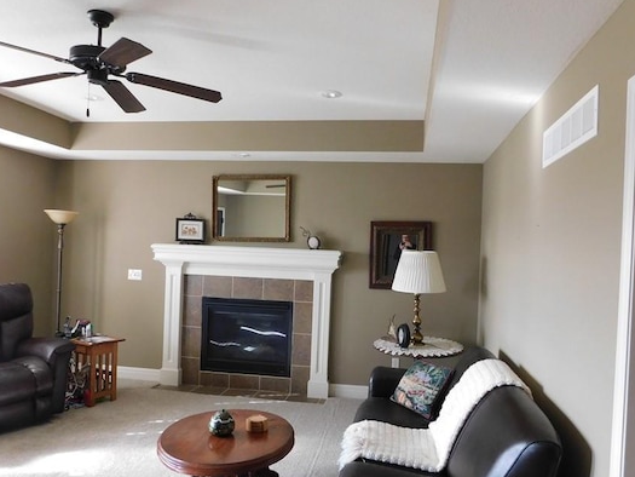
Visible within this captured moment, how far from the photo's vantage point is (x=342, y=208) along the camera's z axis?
4456 millimetres

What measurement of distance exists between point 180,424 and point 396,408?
1368 mm

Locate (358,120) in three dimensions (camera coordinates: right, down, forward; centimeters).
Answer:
(38, -106, 399)

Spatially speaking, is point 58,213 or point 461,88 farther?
point 58,213

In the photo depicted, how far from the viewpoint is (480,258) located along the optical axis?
13.8ft

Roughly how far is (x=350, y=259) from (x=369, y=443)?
7.68 feet

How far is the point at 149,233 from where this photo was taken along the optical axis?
4.85 meters

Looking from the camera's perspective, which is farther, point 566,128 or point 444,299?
point 444,299

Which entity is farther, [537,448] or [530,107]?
[530,107]

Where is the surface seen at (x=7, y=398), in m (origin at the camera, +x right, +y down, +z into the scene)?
(-2.29, 1.19, 3.31)

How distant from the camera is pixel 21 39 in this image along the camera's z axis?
2697 millimetres

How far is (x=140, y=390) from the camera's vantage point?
444 centimetres

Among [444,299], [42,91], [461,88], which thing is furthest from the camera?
[444,299]

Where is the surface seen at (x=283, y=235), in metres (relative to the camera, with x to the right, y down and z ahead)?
(-0.34, -0.03, 4.55)

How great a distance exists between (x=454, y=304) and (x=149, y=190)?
3.43 meters

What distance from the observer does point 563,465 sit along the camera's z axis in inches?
70.3

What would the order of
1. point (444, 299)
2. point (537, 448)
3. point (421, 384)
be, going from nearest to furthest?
point (537, 448)
point (421, 384)
point (444, 299)

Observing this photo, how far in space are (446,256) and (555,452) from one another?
288 centimetres

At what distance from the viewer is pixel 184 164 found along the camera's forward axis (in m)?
4.81

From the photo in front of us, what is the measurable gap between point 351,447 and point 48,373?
2.71 m

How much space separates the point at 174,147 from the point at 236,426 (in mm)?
2767

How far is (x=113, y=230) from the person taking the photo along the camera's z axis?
4.93 meters

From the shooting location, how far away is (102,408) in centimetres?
391
